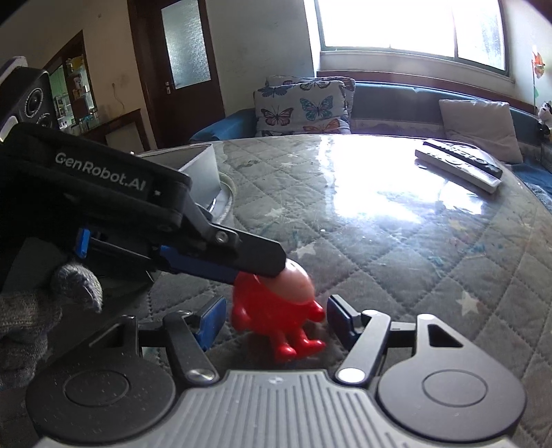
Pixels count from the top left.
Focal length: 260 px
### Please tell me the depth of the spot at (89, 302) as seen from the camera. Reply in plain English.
From the viewpoint of this photo, the spot at (89, 302) is 9.0 cm away.

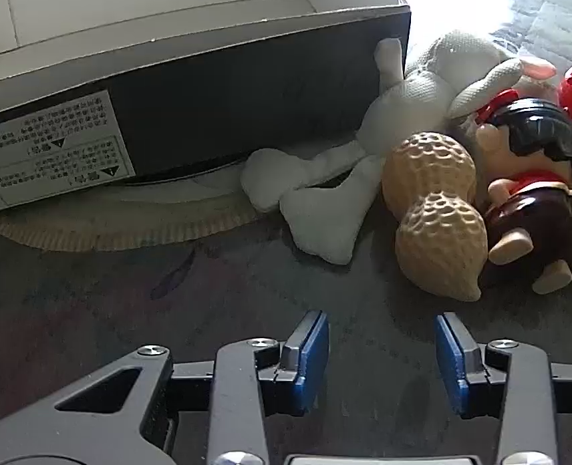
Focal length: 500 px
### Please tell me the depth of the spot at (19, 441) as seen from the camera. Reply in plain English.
From the viewpoint of this photo, the spot at (19, 441) is 6.6 cm away.

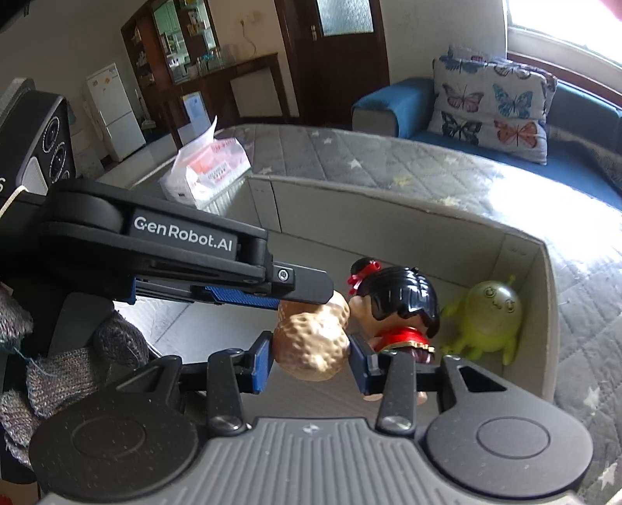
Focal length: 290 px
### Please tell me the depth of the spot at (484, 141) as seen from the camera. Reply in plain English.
From the viewpoint of this photo, the spot at (484, 141) is 104.6 cm away.

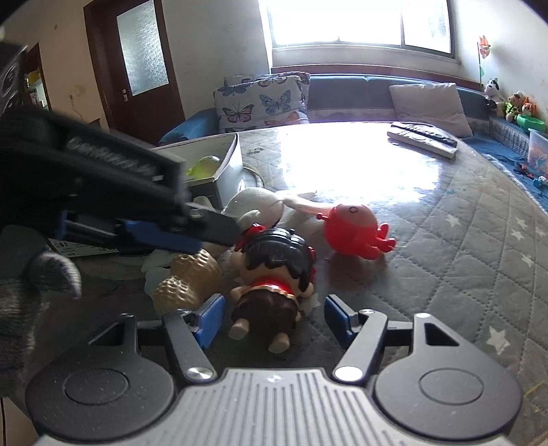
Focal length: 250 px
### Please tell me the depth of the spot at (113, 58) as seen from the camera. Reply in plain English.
From the viewpoint of this photo, the spot at (113, 58) is 169.3 cm away.

